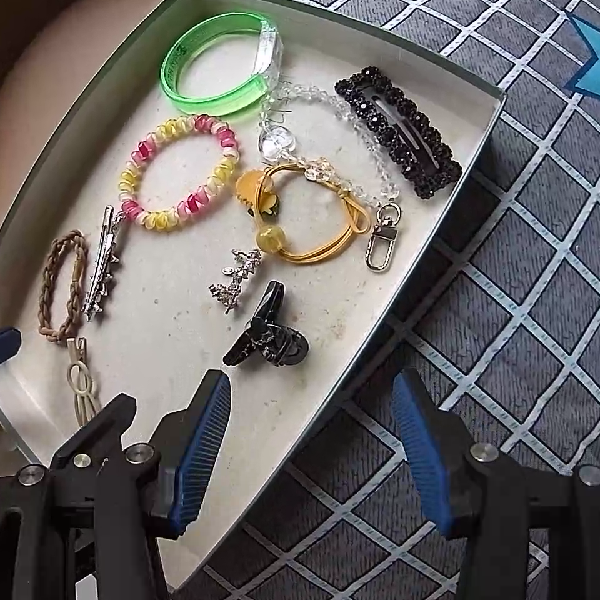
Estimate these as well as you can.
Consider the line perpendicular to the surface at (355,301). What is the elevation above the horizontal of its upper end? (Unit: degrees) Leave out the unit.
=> 87
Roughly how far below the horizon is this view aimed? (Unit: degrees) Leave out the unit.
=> 79
